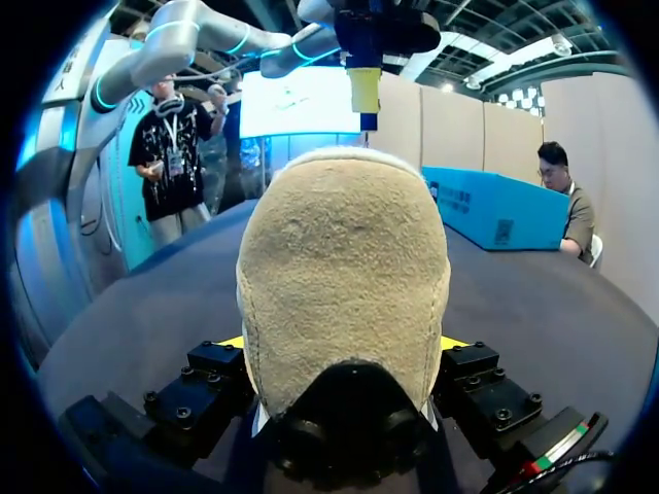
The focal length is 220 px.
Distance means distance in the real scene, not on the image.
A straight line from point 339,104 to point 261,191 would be 1.15 m long.
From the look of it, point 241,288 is 0.06 m from the camera.
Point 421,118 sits 1.83 m from the camera.
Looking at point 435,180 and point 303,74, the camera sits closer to point 435,180.
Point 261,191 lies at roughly 2.05 m from the camera.
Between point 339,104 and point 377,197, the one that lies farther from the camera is point 339,104.
